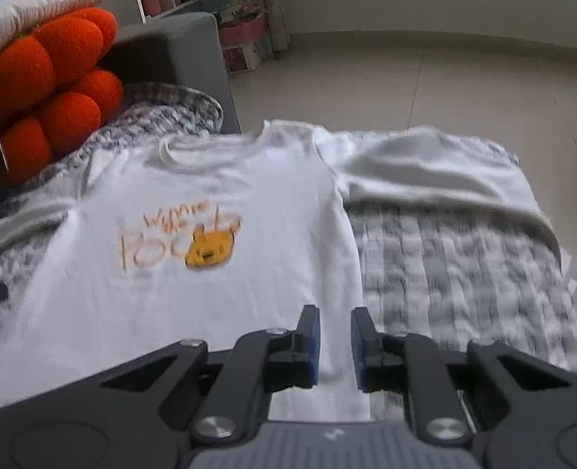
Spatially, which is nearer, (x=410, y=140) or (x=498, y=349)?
(x=498, y=349)

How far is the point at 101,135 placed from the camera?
0.611m

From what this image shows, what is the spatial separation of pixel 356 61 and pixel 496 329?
1.817 metres

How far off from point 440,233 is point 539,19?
195.0cm

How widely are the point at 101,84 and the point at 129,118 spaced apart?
9.1 centimetres

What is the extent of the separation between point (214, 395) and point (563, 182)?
1175mm

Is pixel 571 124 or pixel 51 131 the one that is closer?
pixel 51 131

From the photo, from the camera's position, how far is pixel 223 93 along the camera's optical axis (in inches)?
33.87

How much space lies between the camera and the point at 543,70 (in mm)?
1473

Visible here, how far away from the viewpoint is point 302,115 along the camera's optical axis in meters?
1.450

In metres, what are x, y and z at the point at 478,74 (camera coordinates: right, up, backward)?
(0.841, 0.724, -1.515)

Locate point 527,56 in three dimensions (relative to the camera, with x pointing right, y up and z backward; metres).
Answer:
(1.216, 0.923, -1.606)

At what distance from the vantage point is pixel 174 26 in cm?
67.8

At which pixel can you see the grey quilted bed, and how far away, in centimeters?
(461, 287), 27.5 centimeters

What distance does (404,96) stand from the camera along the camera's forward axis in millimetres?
1441

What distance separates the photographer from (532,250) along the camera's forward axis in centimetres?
29.4

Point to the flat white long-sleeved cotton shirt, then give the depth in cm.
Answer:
(202, 271), 33.5 cm

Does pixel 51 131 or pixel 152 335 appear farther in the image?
pixel 51 131

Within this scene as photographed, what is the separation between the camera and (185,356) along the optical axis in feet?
0.282
